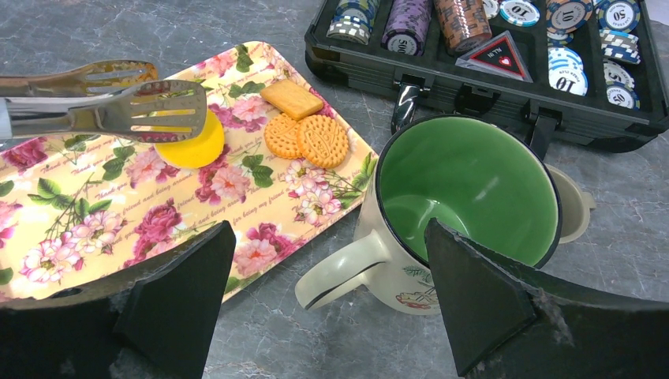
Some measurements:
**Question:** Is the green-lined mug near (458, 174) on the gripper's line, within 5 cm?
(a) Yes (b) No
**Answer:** (b) No

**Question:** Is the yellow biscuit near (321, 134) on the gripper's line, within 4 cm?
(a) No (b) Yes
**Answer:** (a) No

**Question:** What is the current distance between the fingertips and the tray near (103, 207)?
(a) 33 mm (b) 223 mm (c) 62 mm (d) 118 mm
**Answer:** (b) 223 mm

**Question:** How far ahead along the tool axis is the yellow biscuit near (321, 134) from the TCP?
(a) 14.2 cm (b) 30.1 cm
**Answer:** (a) 14.2 cm

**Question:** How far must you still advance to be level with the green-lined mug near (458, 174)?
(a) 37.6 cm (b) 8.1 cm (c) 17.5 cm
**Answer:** (b) 8.1 cm

